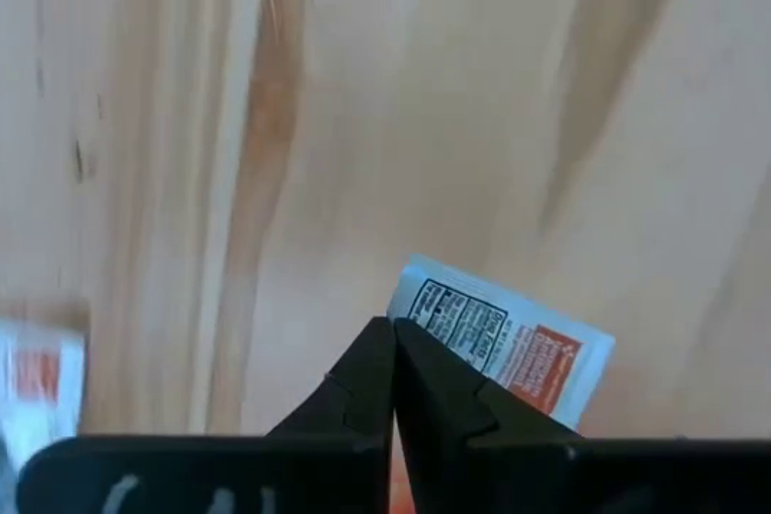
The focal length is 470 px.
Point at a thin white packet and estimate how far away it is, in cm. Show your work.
Pixel: (541, 352)
Opposite edges: (395, 290), (595, 384)
Span in the image = sqrt((595 - 395)**2 + (384 - 290)**2) = 221 px
Physical span ~ 4.9 cm
Distance = focal length * physical span / span in the image = 470 * 4.9 / 221 = 10.4 cm
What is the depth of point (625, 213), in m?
0.160
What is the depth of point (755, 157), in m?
0.156
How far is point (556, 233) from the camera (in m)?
0.161
